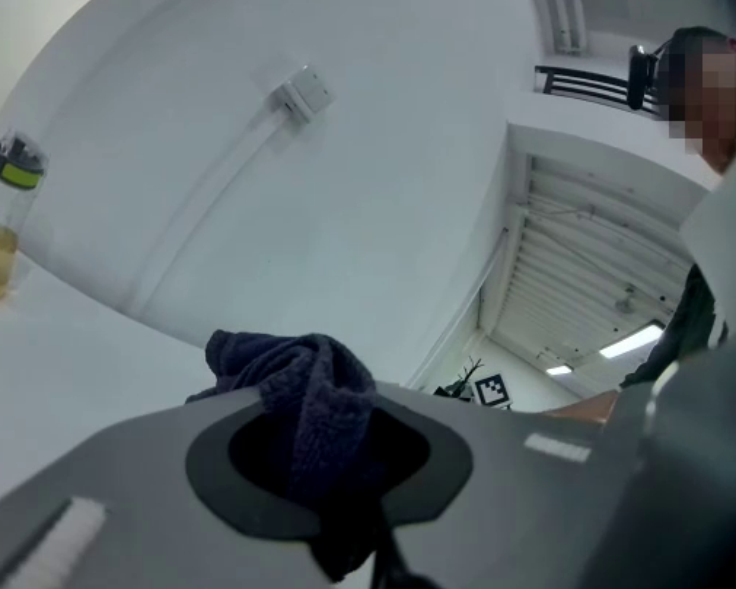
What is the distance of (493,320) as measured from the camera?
4.181 metres

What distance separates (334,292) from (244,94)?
0.518 m

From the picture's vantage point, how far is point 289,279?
49.1 cm

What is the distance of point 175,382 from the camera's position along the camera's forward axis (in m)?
0.230

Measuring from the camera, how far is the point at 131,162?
167mm

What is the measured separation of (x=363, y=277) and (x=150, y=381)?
0.596 metres

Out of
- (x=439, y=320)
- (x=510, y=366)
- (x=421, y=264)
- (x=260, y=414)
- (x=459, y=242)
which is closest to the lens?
(x=260, y=414)

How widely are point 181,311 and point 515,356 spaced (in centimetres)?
562.3

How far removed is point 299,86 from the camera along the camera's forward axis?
270 mm

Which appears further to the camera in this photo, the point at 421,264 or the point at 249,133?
the point at 421,264

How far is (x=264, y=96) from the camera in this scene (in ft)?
0.854

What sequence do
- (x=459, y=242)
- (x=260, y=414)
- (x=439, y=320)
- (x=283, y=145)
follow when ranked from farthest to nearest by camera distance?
(x=439, y=320) > (x=459, y=242) > (x=283, y=145) > (x=260, y=414)

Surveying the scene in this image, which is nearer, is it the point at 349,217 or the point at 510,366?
the point at 349,217

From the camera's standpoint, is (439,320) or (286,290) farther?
(439,320)

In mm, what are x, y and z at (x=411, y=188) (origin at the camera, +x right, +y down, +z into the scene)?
(149, -332, 664)

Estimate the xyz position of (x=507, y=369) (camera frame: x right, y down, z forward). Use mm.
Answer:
(2980, 1596, 4405)

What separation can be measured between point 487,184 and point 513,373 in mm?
4539

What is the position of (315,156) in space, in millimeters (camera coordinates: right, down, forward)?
(-99, -284, 391)

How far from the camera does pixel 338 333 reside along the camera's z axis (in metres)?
0.756

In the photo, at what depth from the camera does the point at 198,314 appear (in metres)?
0.360

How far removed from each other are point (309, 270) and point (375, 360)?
0.728 m

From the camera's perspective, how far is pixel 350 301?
71.1cm

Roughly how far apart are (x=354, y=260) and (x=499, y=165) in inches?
48.65
